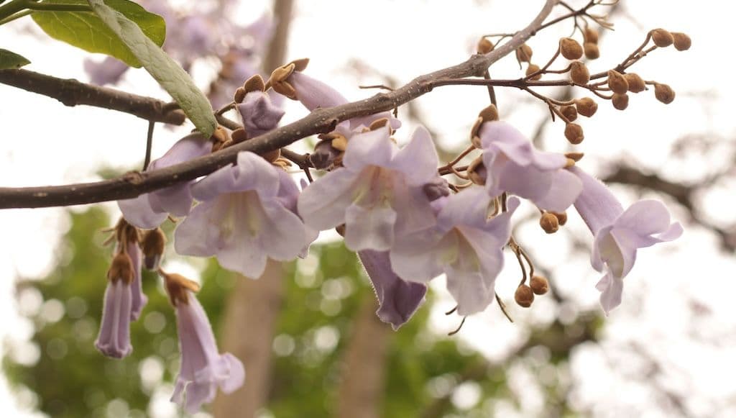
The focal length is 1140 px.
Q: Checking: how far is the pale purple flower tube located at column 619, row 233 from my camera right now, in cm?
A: 44.8 centimeters
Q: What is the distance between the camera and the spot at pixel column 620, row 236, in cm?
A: 44.9 centimeters
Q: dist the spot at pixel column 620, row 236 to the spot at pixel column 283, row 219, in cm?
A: 13.4 centimeters
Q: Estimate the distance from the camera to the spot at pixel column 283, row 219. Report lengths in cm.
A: 42.1 centimeters
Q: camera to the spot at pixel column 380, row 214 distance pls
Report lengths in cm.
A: 40.6 centimeters
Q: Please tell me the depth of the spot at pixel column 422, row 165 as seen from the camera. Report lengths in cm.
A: 40.2 centimeters
